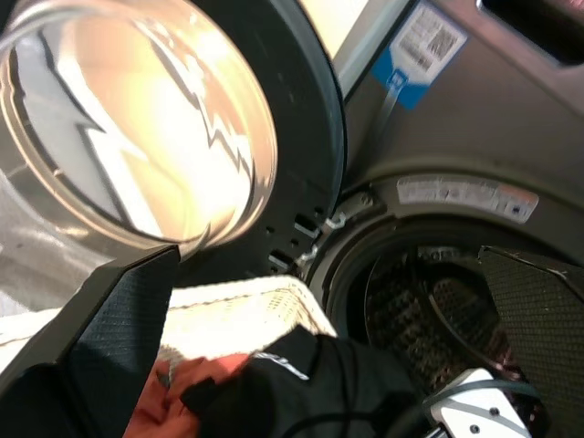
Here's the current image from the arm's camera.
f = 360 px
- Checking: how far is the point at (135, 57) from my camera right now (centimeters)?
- about 29.4 cm
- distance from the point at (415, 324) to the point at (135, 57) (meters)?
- about 0.428 m
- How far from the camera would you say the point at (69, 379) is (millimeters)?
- about 61 mm
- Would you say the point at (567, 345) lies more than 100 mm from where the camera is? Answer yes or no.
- no
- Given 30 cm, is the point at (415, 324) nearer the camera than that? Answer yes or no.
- no
